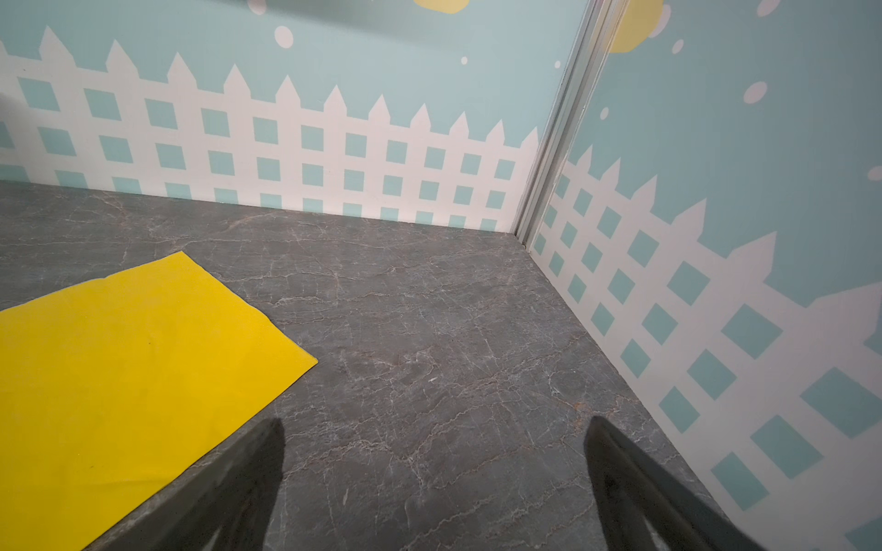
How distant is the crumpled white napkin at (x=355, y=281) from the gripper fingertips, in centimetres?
This image doesn't seem to have a crumpled white napkin in it.

